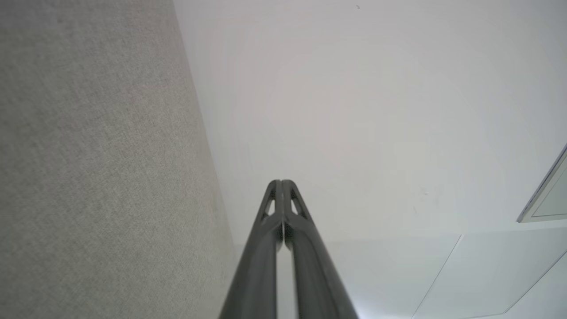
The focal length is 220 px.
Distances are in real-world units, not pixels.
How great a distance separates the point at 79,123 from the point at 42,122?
2.5 cm

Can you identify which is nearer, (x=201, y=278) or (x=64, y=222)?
(x=64, y=222)

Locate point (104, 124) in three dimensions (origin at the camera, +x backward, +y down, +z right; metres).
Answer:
(-0.177, -0.022, -0.144)

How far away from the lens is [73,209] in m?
0.147

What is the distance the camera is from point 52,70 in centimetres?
13.7

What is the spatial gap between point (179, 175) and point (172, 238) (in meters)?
0.079

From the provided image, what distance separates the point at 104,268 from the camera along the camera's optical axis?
0.169 metres

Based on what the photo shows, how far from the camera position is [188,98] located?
34.7 centimetres

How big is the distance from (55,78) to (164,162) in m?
0.132

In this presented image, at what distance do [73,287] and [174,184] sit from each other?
0.460 feet

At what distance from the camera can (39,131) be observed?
0.128 meters

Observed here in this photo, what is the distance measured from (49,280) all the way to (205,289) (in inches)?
10.53

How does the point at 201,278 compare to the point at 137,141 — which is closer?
the point at 137,141

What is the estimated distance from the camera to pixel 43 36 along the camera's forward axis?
0.132m

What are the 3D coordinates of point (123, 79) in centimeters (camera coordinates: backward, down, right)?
(-20.1, -6.6, -14.6)

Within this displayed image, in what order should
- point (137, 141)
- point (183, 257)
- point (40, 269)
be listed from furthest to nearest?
1. point (183, 257)
2. point (137, 141)
3. point (40, 269)

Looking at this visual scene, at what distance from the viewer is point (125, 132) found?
19.8 centimetres

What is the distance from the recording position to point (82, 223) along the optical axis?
153 millimetres

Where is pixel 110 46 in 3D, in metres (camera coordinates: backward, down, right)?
(-0.188, -0.092, -0.149)

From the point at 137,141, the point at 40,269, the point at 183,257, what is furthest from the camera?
the point at 183,257

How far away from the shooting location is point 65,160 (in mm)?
143

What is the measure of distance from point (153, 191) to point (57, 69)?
134 mm
